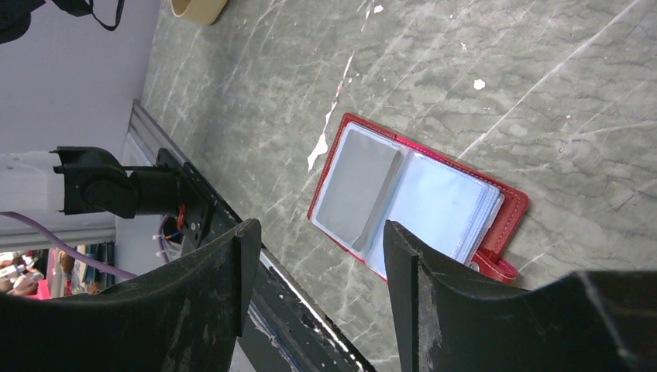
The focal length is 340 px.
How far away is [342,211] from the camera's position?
0.913ft

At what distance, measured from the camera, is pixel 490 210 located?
198mm

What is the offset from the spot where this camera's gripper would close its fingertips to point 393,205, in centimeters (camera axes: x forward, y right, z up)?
(9.7, 4.9, 0.3)

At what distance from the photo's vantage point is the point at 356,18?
0.288m

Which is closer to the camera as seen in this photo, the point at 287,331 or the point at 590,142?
the point at 590,142

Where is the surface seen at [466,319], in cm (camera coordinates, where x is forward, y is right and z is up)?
(5.7, 2.2, -2.3)

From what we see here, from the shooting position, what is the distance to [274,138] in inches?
14.20

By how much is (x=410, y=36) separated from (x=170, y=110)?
0.451 m

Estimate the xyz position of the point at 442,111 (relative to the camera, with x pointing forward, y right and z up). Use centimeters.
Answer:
(23.3, 7.5, 5.1)

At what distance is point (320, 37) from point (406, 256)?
0.272 meters

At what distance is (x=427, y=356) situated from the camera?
8.1cm

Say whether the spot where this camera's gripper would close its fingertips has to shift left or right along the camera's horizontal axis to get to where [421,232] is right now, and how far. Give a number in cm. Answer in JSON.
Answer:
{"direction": "right", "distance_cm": 6.5}

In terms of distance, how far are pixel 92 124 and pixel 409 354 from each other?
2.480 ft

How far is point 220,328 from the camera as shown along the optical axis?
0.098m

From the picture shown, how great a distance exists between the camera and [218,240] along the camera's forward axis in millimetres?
118

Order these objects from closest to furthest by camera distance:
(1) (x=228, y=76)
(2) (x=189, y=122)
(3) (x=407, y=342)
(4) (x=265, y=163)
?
(3) (x=407, y=342), (4) (x=265, y=163), (1) (x=228, y=76), (2) (x=189, y=122)

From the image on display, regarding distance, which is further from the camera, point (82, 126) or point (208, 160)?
point (82, 126)

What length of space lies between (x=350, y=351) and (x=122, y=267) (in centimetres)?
62.0

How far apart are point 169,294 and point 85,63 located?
2.320 ft

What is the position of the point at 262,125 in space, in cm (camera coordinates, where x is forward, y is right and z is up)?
(37.8, -8.1, 6.7)

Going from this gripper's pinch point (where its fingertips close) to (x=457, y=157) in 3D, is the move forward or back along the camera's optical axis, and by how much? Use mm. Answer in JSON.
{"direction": "forward", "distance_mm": 75}

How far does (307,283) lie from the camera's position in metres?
0.320

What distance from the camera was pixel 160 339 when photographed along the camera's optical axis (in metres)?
0.065

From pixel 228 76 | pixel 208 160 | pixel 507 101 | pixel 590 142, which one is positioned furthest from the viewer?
pixel 208 160

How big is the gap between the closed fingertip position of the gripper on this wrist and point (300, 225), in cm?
18.3

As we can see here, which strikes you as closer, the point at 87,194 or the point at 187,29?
the point at 87,194

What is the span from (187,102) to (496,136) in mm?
454
